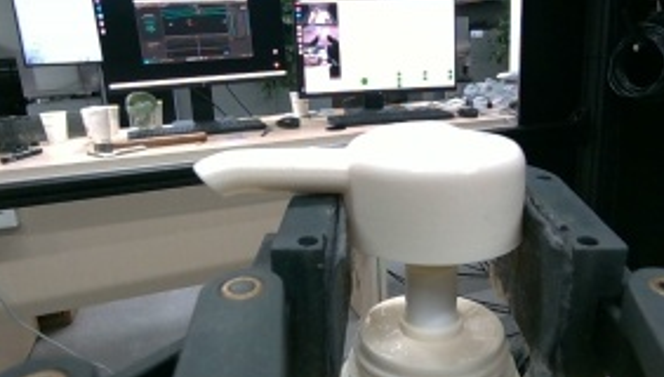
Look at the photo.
In the actual world, the surface at x=568, y=232 is how far from the surface at x=109, y=151? I get 1536mm.
Is it more than 40mm from the camera to the surface at x=592, y=260? Write 1 for yes and 0 for no. 1
The surface at x=603, y=76 — depth? Somewhere near 1182mm.
Distance, the surface at x=603, y=76 to the surface at x=333, y=196? Around 1304mm.
how far away is the surface at x=469, y=232 from the surface at x=592, y=260 roughly 19mm
Check whether the distance from the camera to the surface at x=469, y=232 is below 200mm. Write 1 for yes and 0 for no. 1
